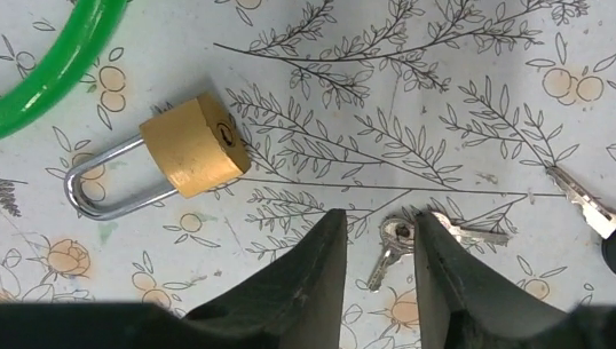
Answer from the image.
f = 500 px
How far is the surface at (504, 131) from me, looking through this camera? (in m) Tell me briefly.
About 0.156 meters.
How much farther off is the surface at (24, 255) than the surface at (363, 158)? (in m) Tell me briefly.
Approximately 0.051 meters.
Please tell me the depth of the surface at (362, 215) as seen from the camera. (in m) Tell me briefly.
Looks like 0.179 meters.
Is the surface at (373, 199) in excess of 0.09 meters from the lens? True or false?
True
